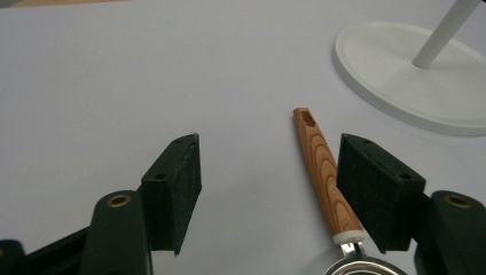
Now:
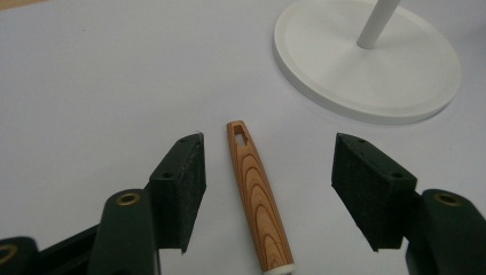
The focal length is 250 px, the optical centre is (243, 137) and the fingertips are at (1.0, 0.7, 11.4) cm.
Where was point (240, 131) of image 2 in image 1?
[307, 116]
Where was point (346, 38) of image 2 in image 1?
[402, 57]
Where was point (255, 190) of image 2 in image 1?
[325, 163]
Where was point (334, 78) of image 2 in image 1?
[392, 88]
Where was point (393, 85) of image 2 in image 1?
[450, 100]
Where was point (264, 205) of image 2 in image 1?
[334, 176]
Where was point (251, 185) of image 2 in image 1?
[321, 158]
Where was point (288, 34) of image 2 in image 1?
[348, 48]
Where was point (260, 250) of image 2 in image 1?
[332, 215]
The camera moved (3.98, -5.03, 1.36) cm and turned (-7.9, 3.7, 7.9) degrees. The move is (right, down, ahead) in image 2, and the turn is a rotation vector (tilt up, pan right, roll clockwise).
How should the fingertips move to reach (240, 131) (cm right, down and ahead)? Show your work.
Same point in image 1: (307, 116)
Lens distortion: small
Without the rotation = (307, 116) rotated by (7.9, -3.7, -7.9) degrees = (285, 74)
Parallax in y = 74 - 131 = -57 px
Pixels from centre = 74 - 137 = -63 px
Depth = (focal length * move down - pixels from centre * move ahead) / parallax = (250 * (-5.03) - (-63) * 1.36) / (-57) = (-1257.5 - (-85.68)) / (-57) = -1171.82 / (-57) = 20.6 cm
Right of the camera = (x - centre x) * depth / focal length = (240 - 243) * 20.6 / 250 = -0.2 cm
Down from the camera = (y - centre y) * depth / focal length = (131 - 137) * 20.6 / 250 = -0.5 cm
From the fingertips = (right, down, depth) - fingertips = (-0.2, -0.5, 20.6) - (1.0, 0.7, 11.4) = (-1.2, -1.2, 9.2) cm
Between the fingers? no
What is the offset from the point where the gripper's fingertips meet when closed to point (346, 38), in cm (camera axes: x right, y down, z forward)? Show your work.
Same point in image 1: (402, 57)
Lens distortion: small
Without the rotation = (402, 57) rotated by (7.9, -3.7, -7.9) degrees = (374, 0)
Parallax in y = 0 - 38 = -38 px
Pixels from centre = 0 - 137 = -137 px
Depth = (focal length * move down - pixels from centre * move ahead) / parallax = (250 * (-5.03) - (-137) * 1.36) / (-38) = (-1257.5 - (-186.32)) / (-38) = -1071.18 / (-38) = 28.2 cm
Right of the camera ≈ 11.8 cm
Down from the camera ≈ -11.3 cm
From the fingertips = (right, down, depth) - fingertips = (11.8, -11.3, 28.2) - (1.0, 0.7, 11.4) = (10.8, -12.0, 16.8) cm
Between the fingers? no
